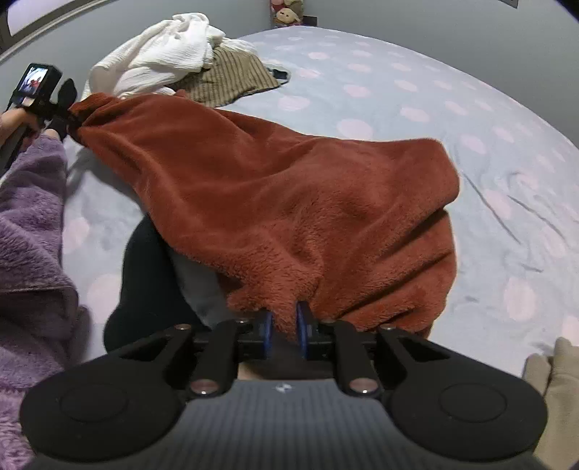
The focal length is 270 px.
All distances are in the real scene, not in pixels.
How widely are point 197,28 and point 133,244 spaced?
0.579 meters

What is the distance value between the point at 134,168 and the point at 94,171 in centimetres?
21.1

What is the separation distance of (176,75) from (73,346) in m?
0.566

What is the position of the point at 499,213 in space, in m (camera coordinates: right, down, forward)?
(0.349, -0.048, 0.342)

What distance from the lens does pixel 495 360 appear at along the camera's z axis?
0.219 meters

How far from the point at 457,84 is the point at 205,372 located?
40.64 inches

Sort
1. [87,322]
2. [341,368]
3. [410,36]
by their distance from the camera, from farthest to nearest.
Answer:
1. [410,36]
2. [87,322]
3. [341,368]

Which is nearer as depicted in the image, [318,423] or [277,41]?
[318,423]

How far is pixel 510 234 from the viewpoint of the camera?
0.320 metres

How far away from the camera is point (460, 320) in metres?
0.251

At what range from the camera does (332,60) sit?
2.270 feet

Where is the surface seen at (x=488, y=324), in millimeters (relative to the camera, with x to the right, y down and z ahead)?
(239, 96, 245)

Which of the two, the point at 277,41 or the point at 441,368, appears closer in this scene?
the point at 441,368

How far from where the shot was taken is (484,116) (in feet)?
1.787

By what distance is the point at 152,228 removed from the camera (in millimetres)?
304

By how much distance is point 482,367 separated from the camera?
5.4 centimetres

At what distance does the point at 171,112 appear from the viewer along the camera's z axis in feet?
1.071

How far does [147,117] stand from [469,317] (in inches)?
19.81

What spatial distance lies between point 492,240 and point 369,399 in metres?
0.385

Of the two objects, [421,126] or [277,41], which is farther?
[277,41]

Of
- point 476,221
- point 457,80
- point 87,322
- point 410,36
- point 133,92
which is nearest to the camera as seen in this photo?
point 87,322

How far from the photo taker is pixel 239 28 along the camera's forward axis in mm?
1403

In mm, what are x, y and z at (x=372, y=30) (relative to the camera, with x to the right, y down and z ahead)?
(555, -1384, 1293)
